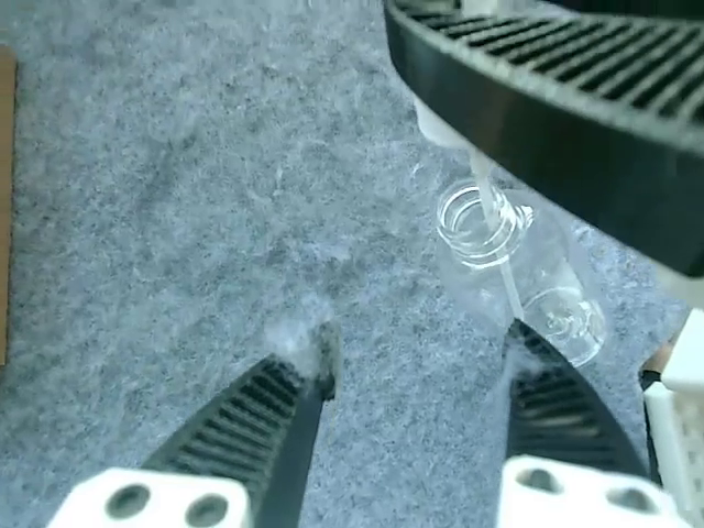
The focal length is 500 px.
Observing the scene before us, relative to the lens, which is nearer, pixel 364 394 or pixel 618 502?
pixel 618 502

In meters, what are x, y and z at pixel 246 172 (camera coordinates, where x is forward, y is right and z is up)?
(0.234, -0.049, 0.043)

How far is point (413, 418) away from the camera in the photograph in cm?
21.4

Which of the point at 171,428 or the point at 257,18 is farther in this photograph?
the point at 257,18

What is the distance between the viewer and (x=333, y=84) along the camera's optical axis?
24.1 centimetres

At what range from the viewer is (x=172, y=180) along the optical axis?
23.3cm

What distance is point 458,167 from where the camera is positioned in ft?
0.767

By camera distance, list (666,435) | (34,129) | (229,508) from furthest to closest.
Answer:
1. (34,129)
2. (666,435)
3. (229,508)

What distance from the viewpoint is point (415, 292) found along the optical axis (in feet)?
0.734

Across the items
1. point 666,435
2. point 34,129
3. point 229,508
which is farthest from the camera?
point 34,129

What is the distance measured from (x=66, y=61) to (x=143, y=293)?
0.404 ft

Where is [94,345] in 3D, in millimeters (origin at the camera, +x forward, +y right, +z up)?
(220, -113, -36)

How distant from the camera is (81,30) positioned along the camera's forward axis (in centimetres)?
24.6

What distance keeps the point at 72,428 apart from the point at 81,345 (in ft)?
0.114

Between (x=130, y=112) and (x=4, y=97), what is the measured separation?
55 millimetres

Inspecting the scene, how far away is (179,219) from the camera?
23.0 cm

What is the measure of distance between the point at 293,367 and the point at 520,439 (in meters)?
0.049

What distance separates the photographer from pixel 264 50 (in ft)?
0.801

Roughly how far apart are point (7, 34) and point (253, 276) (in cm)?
17.7

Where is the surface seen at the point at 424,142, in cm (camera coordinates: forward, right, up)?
(23.6, 3.5, 5.8)

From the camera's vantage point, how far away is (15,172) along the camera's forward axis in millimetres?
233
